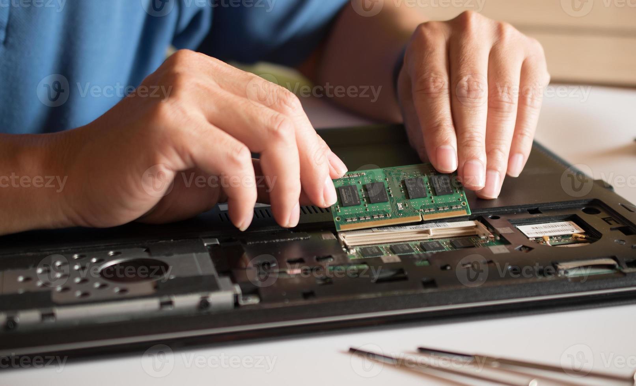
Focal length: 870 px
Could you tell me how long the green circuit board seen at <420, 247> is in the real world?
roughly 7.1 centimeters

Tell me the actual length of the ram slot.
roughly 6.9 centimeters

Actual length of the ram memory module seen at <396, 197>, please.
roughly 6.5 centimeters

